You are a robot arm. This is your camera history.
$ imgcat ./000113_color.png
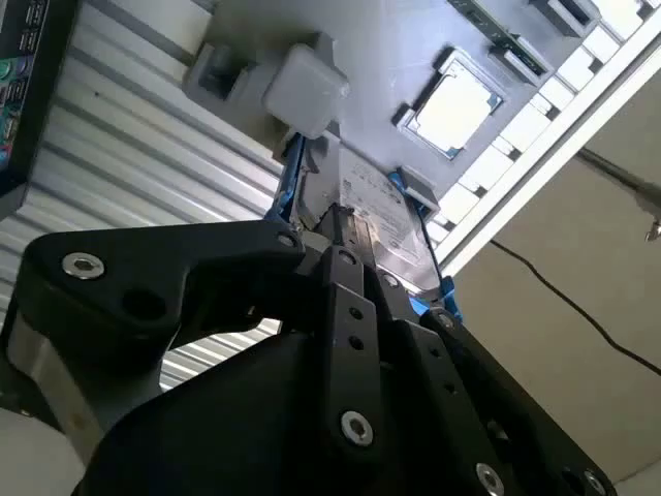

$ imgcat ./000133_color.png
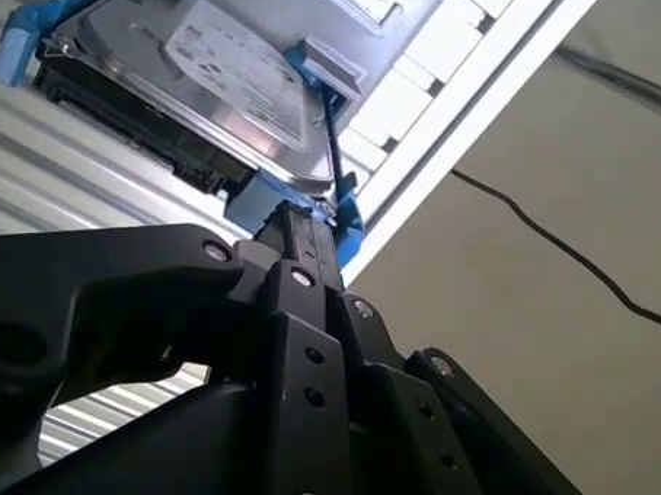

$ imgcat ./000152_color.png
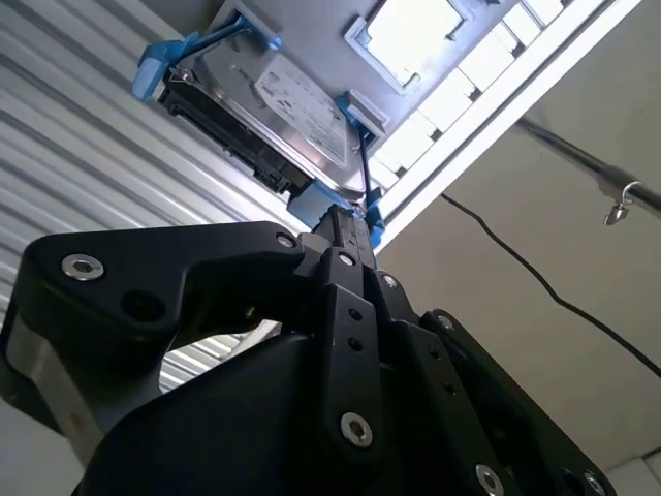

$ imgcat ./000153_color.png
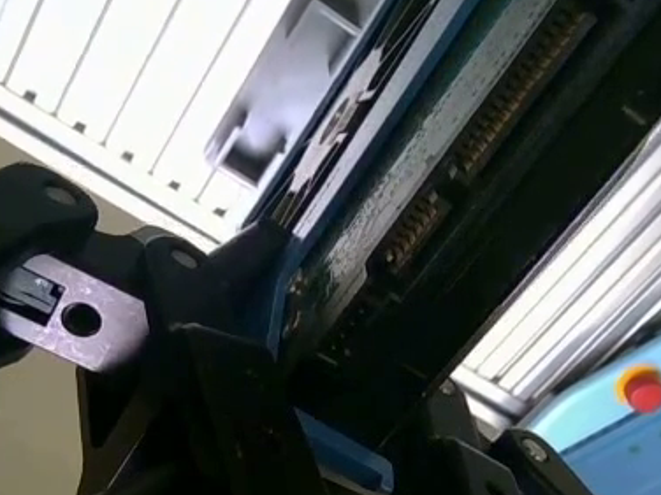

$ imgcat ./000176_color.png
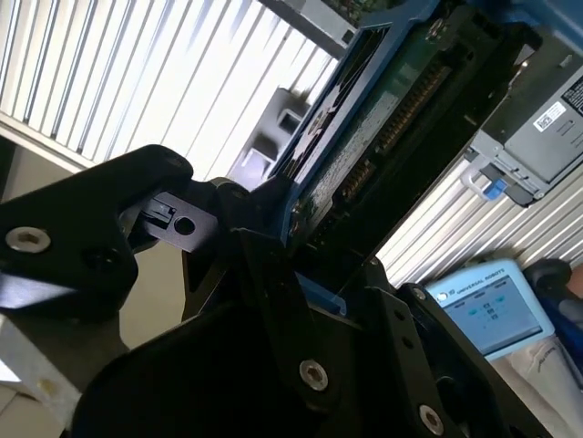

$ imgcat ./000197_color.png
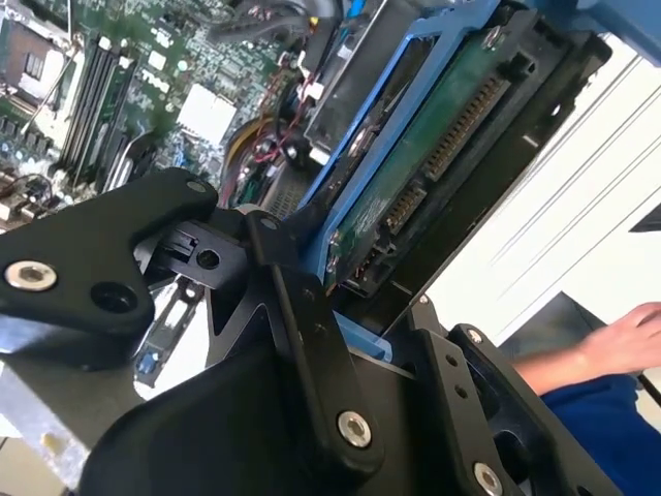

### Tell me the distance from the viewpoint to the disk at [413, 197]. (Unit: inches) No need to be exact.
4 inches.

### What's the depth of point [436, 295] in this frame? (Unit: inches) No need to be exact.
21 inches.

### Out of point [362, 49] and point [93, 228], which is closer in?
Point [93, 228].

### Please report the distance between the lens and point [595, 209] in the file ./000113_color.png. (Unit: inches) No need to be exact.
53 inches.

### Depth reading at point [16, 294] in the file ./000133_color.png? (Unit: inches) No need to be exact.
3 inches.

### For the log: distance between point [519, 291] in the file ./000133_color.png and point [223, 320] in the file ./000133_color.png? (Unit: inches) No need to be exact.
58 inches.

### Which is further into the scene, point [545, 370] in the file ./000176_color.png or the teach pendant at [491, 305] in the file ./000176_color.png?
Point [545, 370] in the file ./000176_color.png.

